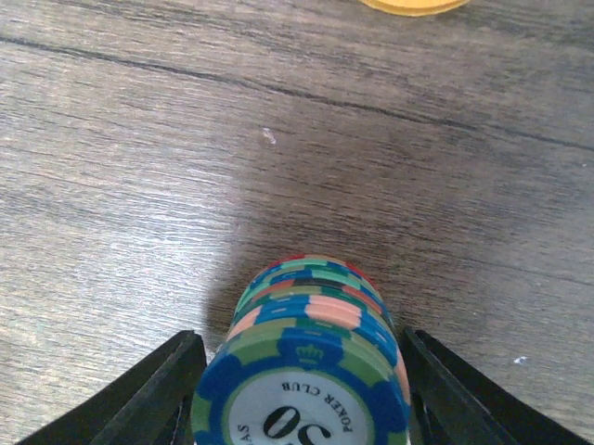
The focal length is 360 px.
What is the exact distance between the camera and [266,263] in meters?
0.095

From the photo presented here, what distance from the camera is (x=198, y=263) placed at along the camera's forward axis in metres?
0.097

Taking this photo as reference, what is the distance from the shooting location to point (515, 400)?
57 mm

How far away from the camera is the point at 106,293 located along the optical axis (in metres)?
0.102

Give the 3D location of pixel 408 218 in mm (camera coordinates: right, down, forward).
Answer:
(27, -1, 88)

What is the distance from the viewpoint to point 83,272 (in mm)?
101

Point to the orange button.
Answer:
(401, 4)

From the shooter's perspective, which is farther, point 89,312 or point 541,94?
point 89,312

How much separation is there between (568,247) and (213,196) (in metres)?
0.087

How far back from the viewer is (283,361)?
62 mm

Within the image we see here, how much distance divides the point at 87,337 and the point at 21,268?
0.027 meters

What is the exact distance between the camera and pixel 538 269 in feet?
0.287

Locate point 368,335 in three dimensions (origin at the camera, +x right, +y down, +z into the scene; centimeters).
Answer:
(1.4, 2.1, 6.7)

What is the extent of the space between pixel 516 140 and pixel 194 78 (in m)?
0.075

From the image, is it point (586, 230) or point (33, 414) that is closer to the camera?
point (586, 230)

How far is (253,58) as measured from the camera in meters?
0.082
